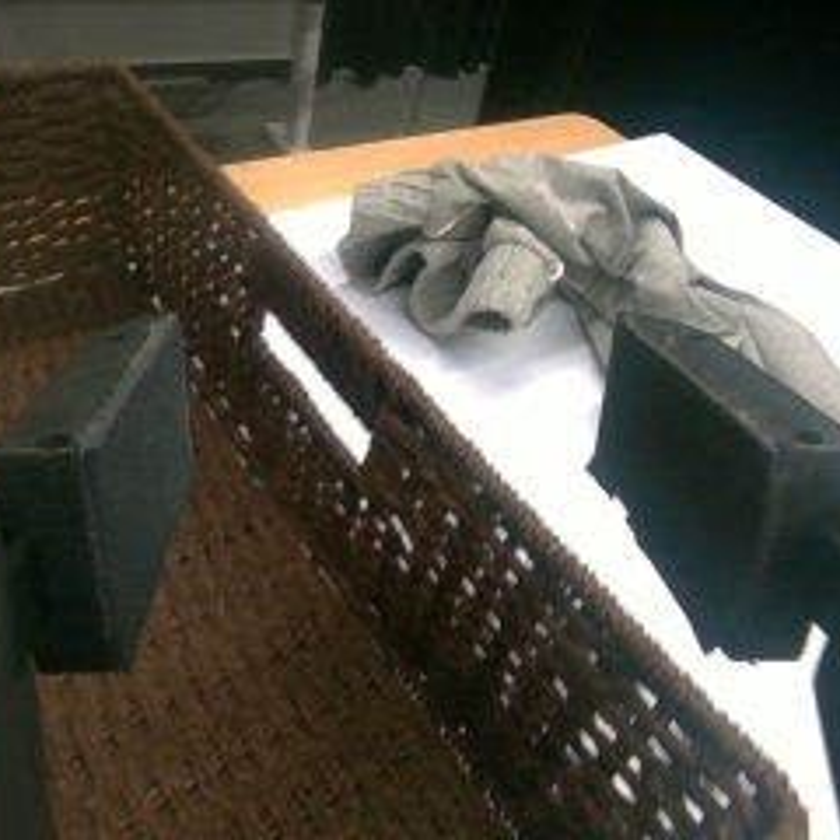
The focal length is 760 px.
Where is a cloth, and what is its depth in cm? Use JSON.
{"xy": [512, 229], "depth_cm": 39.3}
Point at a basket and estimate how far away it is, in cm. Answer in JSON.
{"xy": [397, 684], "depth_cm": 28.0}
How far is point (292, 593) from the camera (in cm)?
29.8
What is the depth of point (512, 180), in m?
0.406
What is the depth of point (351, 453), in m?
0.270
